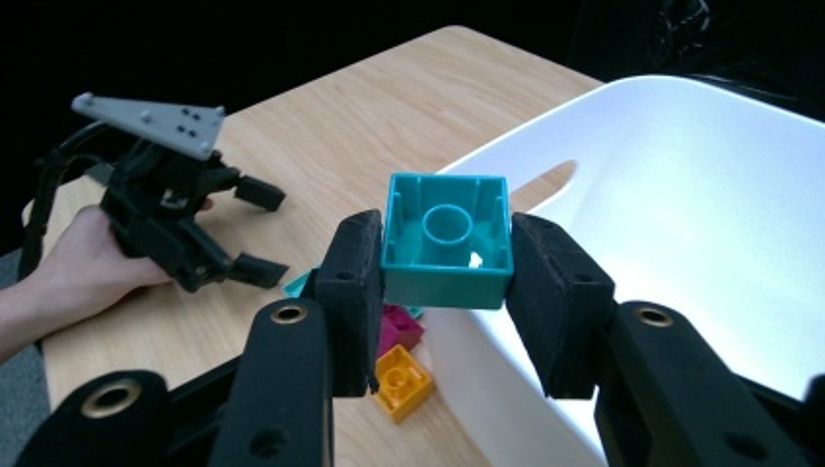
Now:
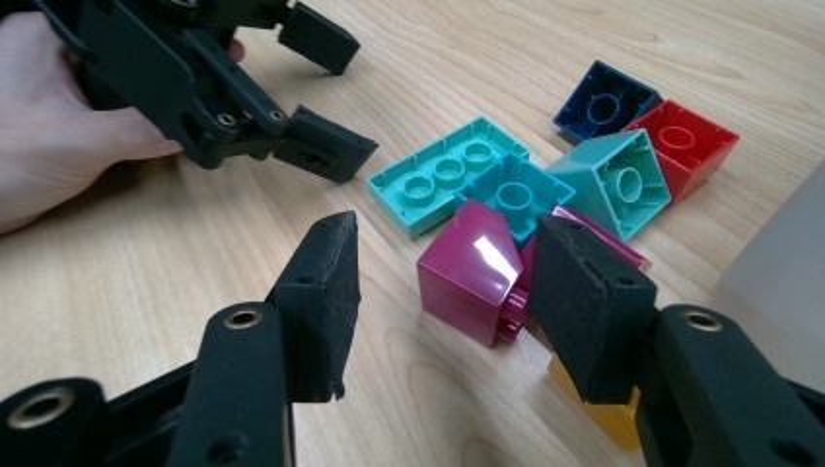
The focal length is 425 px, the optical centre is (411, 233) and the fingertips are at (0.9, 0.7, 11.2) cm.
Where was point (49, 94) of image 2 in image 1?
[103, 251]
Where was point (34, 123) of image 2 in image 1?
[96, 269]
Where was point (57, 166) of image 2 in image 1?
[106, 291]
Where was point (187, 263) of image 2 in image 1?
[179, 340]
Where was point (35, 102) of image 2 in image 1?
[97, 256]
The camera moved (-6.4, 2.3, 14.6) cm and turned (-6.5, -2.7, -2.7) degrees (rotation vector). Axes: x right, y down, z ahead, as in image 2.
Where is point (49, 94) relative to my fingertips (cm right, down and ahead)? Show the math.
Match in image 1: (103, 251)
Lens distortion: small
Without the rotation = (103, 251) rotated by (6.5, 2.7, 2.7) degrees = (132, 189)
Disparity in y = 189 - 94 = 95 px
Pixels from centre = 189 - 233 = -44 px
Depth = (focal length * move down - pixels from centre * move ahead) / disparity = (425 * 2.3 - (-44) * 14.6) / 95 = (977.5 - (-642.4)) / 95 = 1619.9 / 95 = 17.1 cm
Right of the camera: about -14.7 cm
Down from the camera: about -5.7 cm
From the fingertips = (right, down, depth) - fingertips = (-14.7, -5.7, 17.1) - (0.9, 0.7, 11.2) = (-15.6, -6.4, 5.9) cm
Would the fingertips close on that exact spot? no
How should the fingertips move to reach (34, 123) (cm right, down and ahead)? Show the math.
Match in image 1: (96, 269)
Lens distortion: small
Without the rotation = (96, 269) rotated by (6.5, 2.7, 2.7) degrees = (126, 206)
Disparity in x = 126 - 34 = 92 px
Pixels from centre = 126 - 411 = -285 px
Depth = (focal length * move right - pixels from centre * move ahead) / disparity = (425 * (-6.4) - (-285) * 14.6) / 92 = (-2720 - (-4161)) / 92 = 1441 / 92 = 15.7 cm
Right of the camera: about -14.1 cm
Down from the camera: about -4.1 cm
From the fingertips = (right, down, depth) - fingertips = (-14.1, -4.1, 15.7) - (0.9, 0.7, 11.2) = (-15.0, -4.8, 4.5) cm
Would the fingertips close on that exact spot? no
